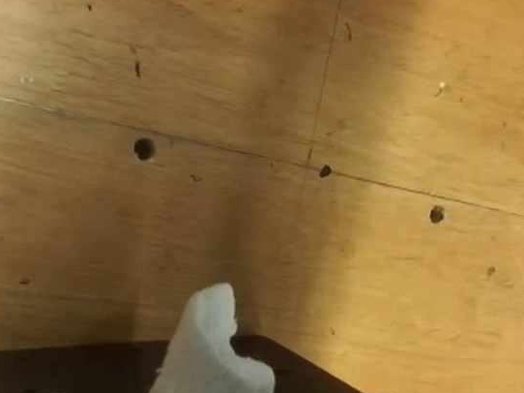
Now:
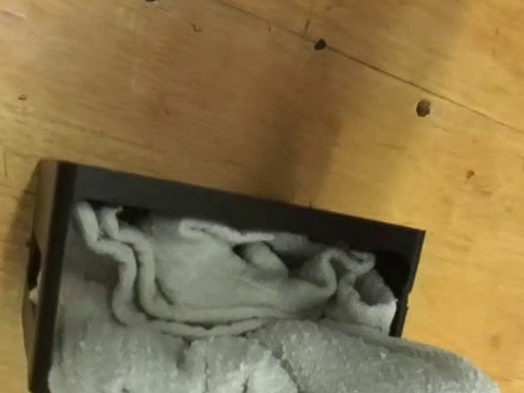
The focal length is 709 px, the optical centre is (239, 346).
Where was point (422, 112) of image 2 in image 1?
[435, 219]
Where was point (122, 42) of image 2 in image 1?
[120, 207]
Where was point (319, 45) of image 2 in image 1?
[324, 171]
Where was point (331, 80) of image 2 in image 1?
[339, 205]
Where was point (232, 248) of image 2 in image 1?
moved
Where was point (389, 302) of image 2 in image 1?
out of view
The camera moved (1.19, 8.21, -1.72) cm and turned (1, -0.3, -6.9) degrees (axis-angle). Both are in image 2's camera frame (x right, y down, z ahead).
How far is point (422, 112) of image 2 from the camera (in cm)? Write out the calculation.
Match in image 1: (435, 219)
Lens distortion: small
With the camera's turn undone = (435, 219) rotated by (-1, 0.3, 6.9) degrees = (452, 256)
Shift in y = 256 - 112 = 144 px
Pixels from centre = 256 - 346 = -90 px
Depth = (focal length * move down - pixels from centre * move ahead) / shift = (709 * 8.21 - (-90) * (-1.72)) / 144 = (5820.89 - 154.8) / 144 = 5666.09 / 144 = 39.3 cm
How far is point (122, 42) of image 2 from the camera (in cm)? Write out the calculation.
Match in image 1: (120, 207)
Lens distortion: small
With the camera's turn undone = (120, 207) rotated by (-1, 0.3, 6.9) degrees = (141, 207)
Shift in y = 207 - 42 = 165 px
Pixels from centre = 207 - 346 = -139 px
Depth = (focal length * move down - pixels from centre * move ahead) / shift = (709 * 8.21 - (-139) * (-1.72)) / 165 = (5820.89 - 239.08) / 165 = 5581.81 / 165 = 33.8 cm
